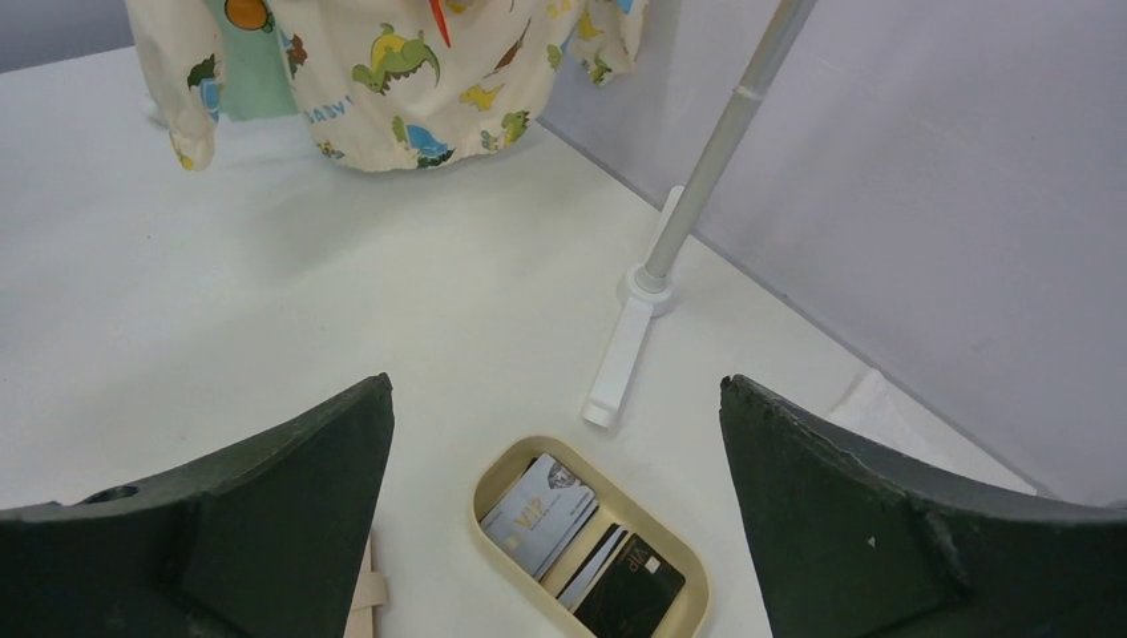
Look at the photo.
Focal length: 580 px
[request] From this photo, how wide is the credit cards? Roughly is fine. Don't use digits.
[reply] eight centimetres
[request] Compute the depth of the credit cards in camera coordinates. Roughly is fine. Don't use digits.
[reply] forty-five centimetres
